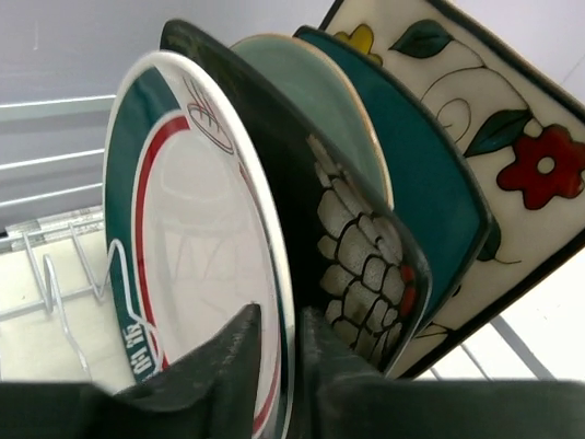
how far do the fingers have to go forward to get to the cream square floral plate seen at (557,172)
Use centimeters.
8.2 cm
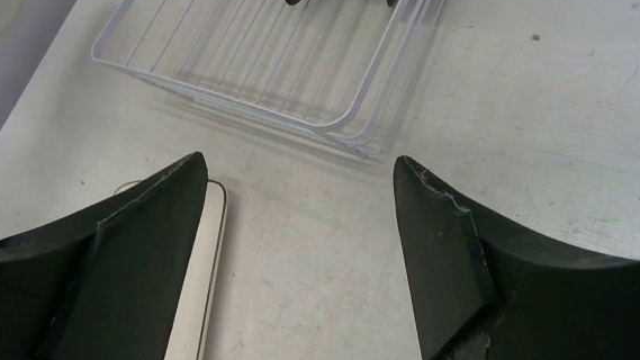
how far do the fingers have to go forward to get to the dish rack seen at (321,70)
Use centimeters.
24.1 cm
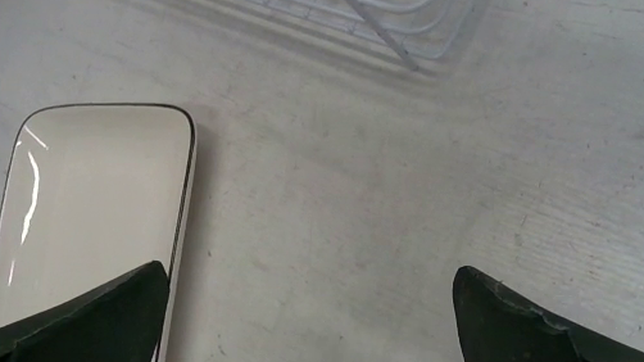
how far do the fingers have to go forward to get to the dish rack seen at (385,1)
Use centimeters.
18.8 cm
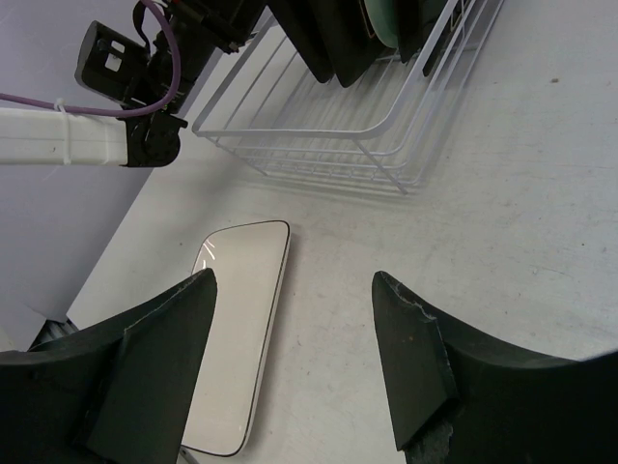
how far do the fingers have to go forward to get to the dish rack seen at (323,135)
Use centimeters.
20.7 cm
